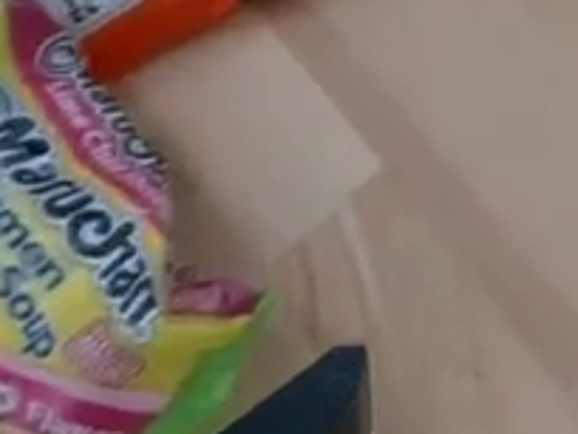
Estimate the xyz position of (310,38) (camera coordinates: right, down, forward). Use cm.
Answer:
(0.7, -5.3, 27.7)

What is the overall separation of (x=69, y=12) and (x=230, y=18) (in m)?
0.046

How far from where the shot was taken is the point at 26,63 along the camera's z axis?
264 mm

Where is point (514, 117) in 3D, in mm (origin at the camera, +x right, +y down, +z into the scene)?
(61, -27, 244)

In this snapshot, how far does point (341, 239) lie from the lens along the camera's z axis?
0.256 m

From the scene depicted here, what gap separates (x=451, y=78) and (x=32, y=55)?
4.51 inches

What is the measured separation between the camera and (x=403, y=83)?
10.24 inches

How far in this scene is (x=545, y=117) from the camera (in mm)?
240

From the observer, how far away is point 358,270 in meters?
0.252

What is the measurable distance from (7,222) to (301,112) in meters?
0.086

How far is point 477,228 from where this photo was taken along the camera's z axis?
0.240 m

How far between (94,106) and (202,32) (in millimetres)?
49

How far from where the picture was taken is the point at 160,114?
29.2cm

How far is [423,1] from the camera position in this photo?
264 mm

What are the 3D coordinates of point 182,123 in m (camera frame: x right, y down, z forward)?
(-0.031, -0.028, 0.288)

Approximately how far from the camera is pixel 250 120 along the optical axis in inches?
10.95

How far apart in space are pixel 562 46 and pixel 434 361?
9.2cm

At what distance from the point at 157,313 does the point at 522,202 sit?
97mm
